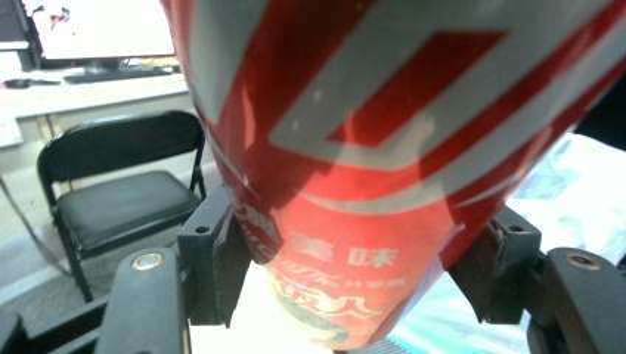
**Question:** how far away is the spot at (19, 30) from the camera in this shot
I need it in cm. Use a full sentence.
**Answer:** Looking through the camera, the spot at (19, 30) is about 131.1 centimeters away.

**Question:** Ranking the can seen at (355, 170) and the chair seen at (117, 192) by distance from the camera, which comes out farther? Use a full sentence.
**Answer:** Between the chair seen at (117, 192) and the can seen at (355, 170), the one that lies farther from the camera is the chair.

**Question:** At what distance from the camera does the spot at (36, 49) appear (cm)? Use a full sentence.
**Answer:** The spot at (36, 49) has a depth from the camera of 133.4 centimeters.

